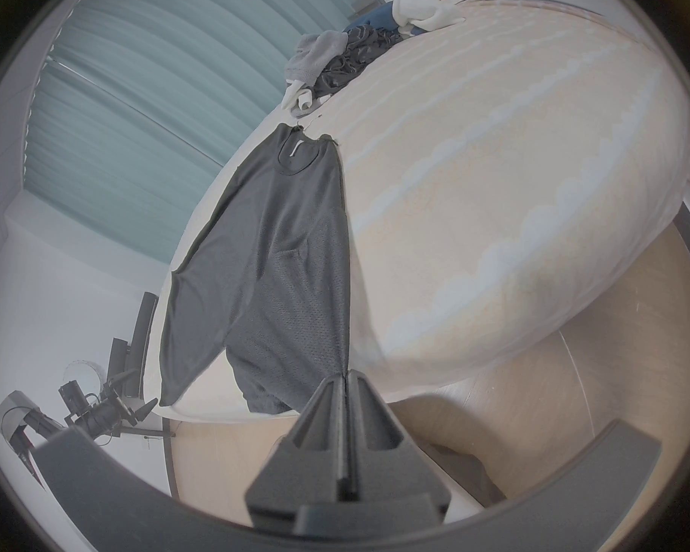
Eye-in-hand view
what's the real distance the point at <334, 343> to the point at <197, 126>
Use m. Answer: About 1.881 meters apart.
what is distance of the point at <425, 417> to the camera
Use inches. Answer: Close to 15.3 inches.
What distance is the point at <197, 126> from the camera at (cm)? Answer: Looks like 103.7 centimeters.
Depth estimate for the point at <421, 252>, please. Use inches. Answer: Around 4.0 inches.
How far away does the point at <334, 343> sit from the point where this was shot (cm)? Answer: It's 10.7 centimeters away.
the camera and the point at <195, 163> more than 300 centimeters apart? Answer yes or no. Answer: No
